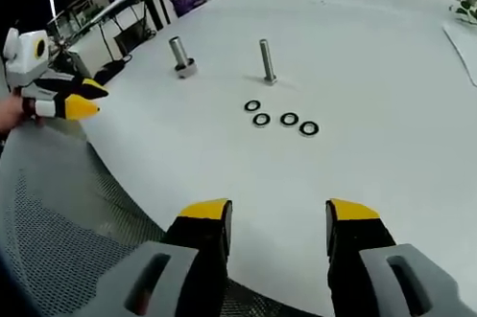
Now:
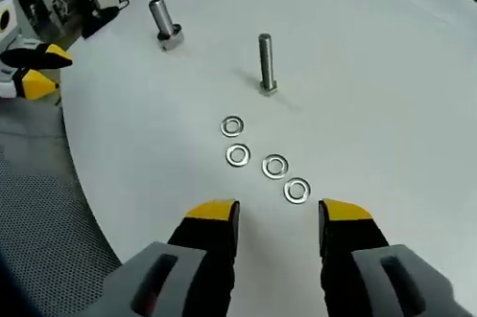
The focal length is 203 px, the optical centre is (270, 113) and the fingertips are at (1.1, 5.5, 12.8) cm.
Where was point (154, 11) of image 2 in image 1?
[173, 46]
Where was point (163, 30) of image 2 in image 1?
[181, 61]
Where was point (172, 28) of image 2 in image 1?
[187, 60]
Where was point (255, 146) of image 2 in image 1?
[272, 112]
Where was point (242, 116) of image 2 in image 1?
[257, 99]
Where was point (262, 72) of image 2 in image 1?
[265, 67]
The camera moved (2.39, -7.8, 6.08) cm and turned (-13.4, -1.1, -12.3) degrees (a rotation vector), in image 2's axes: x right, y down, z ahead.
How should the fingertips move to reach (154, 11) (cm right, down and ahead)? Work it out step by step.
Match in image 1: (173, 46)
Lens distortion: too large to triangulate
Depth ≈ 18.5 cm
Right of the camera ≈ -13.4 cm
Down from the camera ≈ -11.9 cm
From the fingertips = (right, down, depth) - fingertips = (-13.4, -11.9, 18.5) - (1.1, 5.5, 12.8) = (-14.5, -17.4, 5.7) cm
Between the fingers? no
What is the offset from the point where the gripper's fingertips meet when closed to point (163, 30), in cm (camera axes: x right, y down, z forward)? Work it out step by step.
Match in image 1: (181, 61)
Lens distortion: too large to triangulate
Depth ≈ 21.1 cm
Right of the camera ≈ -13.2 cm
Down from the camera ≈ -10.4 cm
From the fingertips = (right, down, depth) - fingertips = (-13.2, -10.4, 21.1) - (1.1, 5.5, 12.8) = (-14.3, -15.9, 8.3) cm
Between the fingers? no
